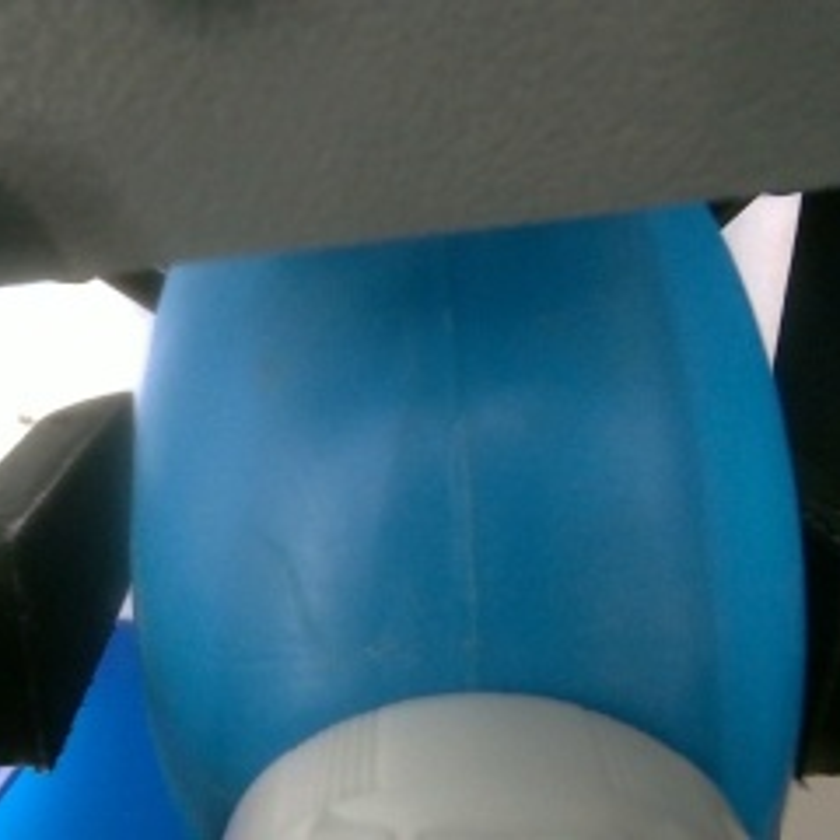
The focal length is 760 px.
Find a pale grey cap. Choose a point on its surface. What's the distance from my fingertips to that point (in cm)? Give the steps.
Where the fingertips would meet: at (376, 471), depth ~ 11.4 cm
Pale grey cap: at (481, 789), depth ~ 5.0 cm
Ahead = object depth - fingertip depth = 5.0 - 11.4 = -6.4 cm
Right of the fingertips ~ 0.2 cm
Down from the fingertips ~ 1.7 cm
Straight-line distance = sqrt(ahead**2 + right**2 + down**2) = sqrt((-6.4)**2 + 0.2**2 + 1.7**2) = 6.6 cm
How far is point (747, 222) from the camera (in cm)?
23.0
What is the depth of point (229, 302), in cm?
6.6
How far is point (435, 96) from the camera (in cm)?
3.8
